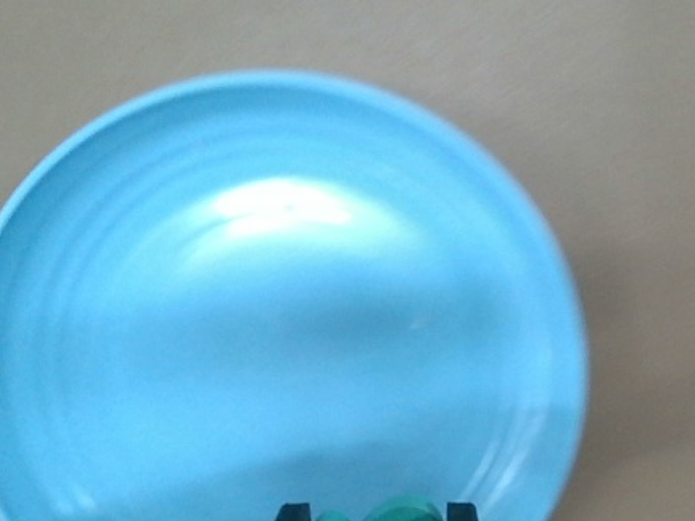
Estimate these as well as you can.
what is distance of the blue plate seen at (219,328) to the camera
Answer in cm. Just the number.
21.9
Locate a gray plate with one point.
not in this picture
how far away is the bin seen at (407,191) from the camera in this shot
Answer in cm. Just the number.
not found
